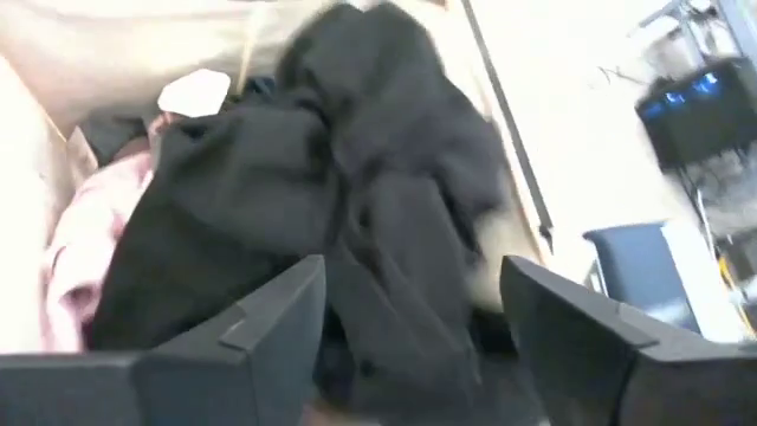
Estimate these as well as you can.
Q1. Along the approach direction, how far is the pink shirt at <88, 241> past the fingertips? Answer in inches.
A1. 3.8 in.

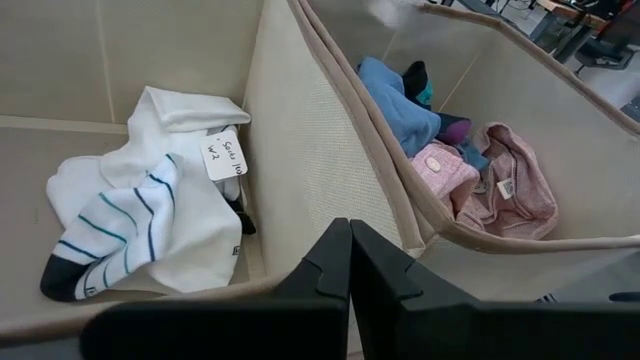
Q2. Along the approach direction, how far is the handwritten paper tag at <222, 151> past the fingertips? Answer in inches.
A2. 8.3 in.

